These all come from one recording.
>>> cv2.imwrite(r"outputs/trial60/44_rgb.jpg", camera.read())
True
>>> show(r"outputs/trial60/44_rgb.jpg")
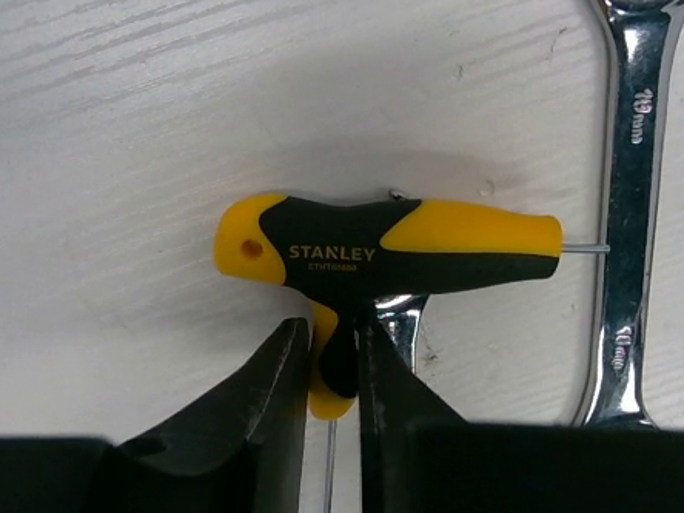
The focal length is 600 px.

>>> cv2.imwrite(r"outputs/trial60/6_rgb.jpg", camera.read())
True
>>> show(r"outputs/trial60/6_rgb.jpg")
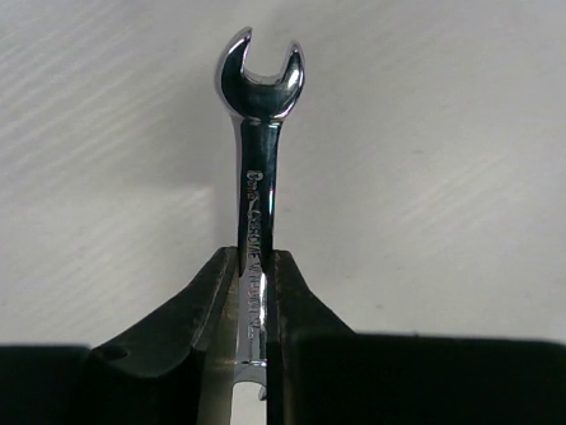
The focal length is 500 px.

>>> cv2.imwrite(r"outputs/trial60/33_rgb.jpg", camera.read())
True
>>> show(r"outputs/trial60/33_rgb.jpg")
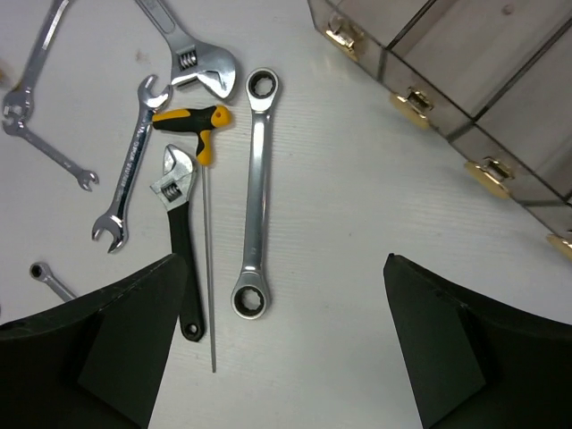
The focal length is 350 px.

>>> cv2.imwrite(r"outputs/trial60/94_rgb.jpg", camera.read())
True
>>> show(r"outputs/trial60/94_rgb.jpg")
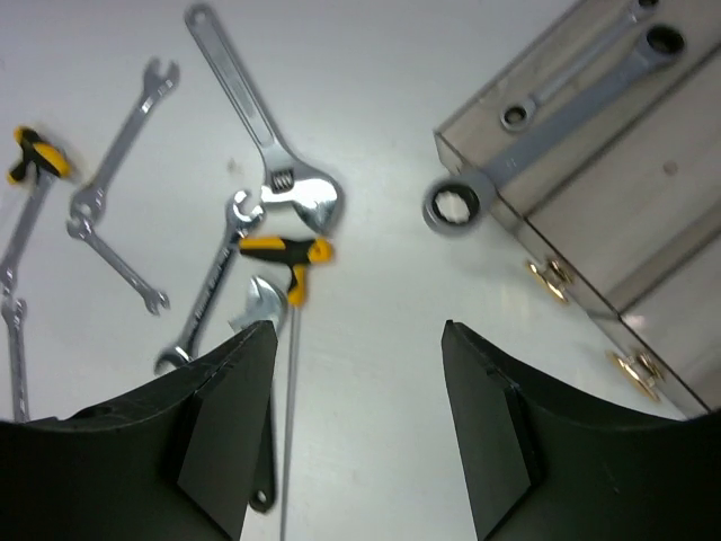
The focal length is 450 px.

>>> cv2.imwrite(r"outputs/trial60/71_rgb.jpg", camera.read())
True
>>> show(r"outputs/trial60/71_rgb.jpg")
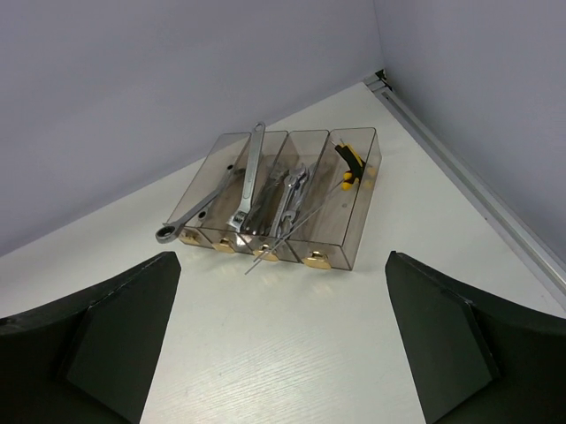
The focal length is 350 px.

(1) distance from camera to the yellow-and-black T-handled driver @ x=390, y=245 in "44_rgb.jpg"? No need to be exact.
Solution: 13 cm.
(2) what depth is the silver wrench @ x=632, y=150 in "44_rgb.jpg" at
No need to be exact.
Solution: 15 cm.
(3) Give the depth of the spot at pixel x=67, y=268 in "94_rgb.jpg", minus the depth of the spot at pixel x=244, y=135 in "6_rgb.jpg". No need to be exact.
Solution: 30 cm.
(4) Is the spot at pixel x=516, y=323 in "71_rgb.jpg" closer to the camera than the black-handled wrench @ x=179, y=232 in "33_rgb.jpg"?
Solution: Yes.
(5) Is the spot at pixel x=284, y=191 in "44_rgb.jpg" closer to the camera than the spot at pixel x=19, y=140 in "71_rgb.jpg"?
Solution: Yes.
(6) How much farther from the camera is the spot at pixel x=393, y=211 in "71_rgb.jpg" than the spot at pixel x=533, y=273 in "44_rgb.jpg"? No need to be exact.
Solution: 38 cm.
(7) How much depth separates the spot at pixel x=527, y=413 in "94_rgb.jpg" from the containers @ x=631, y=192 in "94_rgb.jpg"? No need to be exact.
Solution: 24 cm.
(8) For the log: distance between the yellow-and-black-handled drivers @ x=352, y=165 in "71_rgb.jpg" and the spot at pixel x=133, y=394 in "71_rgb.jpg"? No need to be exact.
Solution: 47 cm.
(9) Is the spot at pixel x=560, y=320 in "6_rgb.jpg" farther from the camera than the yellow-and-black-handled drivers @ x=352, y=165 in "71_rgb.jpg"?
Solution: No.
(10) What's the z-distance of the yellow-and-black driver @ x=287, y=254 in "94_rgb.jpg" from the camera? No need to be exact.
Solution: 36 cm.
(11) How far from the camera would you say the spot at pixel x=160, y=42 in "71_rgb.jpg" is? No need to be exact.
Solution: 61 cm.
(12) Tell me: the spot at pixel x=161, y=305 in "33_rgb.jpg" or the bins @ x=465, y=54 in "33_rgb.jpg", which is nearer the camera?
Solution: The spot at pixel x=161, y=305 in "33_rgb.jpg".
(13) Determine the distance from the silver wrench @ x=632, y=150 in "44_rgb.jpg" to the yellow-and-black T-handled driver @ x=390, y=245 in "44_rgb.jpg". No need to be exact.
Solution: 7 cm.
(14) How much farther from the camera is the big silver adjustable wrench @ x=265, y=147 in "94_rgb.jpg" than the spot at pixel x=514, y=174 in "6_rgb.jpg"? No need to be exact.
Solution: 18 cm.
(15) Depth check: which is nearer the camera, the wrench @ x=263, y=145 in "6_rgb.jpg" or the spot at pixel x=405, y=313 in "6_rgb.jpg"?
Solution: The wrench @ x=263, y=145 in "6_rgb.jpg".
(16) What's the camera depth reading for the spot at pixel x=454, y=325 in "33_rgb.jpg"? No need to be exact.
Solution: 9 cm.
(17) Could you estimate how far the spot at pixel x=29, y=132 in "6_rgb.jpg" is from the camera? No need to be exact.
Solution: 14 cm.
